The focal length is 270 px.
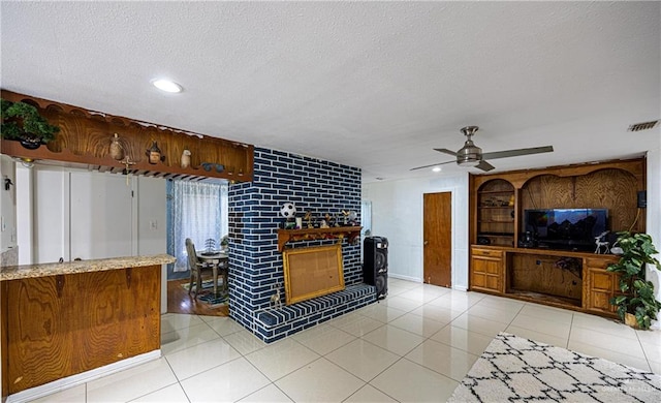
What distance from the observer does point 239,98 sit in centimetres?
207

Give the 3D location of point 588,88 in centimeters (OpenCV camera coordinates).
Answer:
(174, -76, 184)

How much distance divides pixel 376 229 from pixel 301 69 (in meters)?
5.68

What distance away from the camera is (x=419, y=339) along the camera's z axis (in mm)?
3307

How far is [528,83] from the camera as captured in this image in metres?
1.78

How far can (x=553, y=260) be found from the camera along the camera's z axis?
496 centimetres

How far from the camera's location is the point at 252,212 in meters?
3.53

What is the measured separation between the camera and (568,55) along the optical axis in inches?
57.6

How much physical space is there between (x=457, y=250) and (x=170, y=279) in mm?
6412

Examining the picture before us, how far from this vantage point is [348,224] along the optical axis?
4707mm

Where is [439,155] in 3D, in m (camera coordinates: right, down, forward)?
(1.56, -0.66, 3.91)

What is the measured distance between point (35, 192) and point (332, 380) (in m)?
4.00

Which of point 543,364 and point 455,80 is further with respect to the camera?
point 543,364

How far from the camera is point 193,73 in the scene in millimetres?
1690

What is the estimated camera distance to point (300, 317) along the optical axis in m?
3.51

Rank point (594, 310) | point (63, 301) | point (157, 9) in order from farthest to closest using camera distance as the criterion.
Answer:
point (594, 310), point (63, 301), point (157, 9)

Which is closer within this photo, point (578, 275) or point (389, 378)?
point (389, 378)

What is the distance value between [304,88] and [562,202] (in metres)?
5.31

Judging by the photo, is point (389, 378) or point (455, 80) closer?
point (455, 80)

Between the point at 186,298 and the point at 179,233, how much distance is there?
2006mm

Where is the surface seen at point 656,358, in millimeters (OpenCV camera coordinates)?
(3476, 1669, 2906)

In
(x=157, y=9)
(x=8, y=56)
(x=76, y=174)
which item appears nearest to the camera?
(x=157, y=9)

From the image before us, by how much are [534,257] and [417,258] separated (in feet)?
7.08
